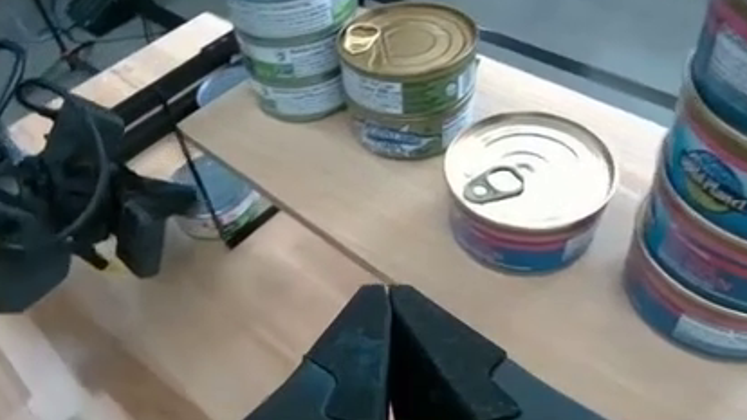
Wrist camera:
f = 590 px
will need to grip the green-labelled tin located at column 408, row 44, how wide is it Approximately 8.0cm.
